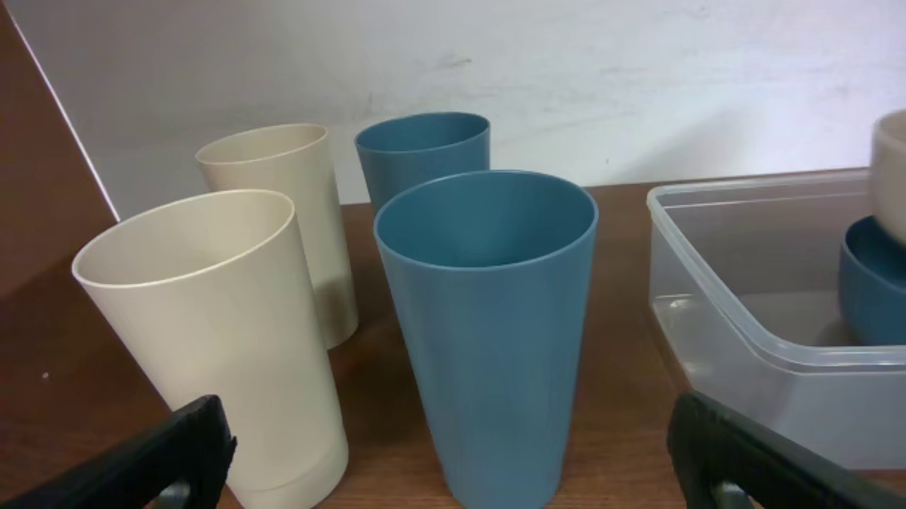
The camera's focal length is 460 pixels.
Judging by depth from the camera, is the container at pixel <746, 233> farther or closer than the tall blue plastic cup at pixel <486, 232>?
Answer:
farther
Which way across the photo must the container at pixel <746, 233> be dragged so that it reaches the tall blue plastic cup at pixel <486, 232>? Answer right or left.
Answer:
left
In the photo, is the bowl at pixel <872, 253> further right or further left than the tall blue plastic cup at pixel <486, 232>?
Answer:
right
